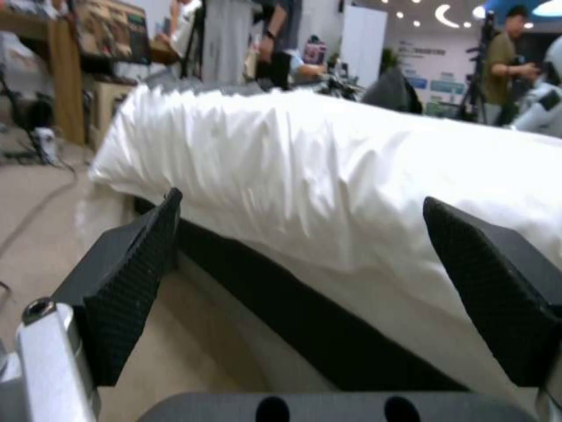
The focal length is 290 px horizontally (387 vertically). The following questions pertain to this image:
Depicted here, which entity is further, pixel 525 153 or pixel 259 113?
pixel 259 113

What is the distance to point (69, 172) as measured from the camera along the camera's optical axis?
1.814 metres

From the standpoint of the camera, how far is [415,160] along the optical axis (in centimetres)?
35.7

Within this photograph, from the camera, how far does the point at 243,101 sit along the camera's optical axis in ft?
1.872

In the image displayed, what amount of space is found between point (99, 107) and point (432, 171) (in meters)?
2.401

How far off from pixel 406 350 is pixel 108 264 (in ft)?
1.470

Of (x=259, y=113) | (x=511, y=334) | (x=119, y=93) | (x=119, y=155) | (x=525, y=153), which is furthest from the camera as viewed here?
(x=119, y=93)

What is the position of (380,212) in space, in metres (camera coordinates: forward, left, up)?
(0.354, -0.120, 0.001)

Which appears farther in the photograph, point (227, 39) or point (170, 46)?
point (170, 46)

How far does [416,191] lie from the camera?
13.26 inches

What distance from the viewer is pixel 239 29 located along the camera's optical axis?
1.352 meters

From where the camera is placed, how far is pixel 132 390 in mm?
667

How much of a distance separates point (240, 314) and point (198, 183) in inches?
13.62

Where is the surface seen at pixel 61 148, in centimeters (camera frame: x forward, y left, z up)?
(217.3, 169.8, 37.7)

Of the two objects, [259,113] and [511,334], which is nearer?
[511,334]

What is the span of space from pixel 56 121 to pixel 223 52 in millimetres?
1860

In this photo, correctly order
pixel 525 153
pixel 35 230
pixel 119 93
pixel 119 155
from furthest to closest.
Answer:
pixel 119 93, pixel 35 230, pixel 119 155, pixel 525 153

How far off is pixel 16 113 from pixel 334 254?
312.1 cm

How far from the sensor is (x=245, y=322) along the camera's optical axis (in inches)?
32.08

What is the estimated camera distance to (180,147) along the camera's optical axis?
66.8 cm

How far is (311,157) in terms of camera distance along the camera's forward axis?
17.36 inches

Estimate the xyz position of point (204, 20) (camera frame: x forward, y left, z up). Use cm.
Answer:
(135.2, 37.2, 69.0)

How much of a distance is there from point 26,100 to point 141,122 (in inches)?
97.88
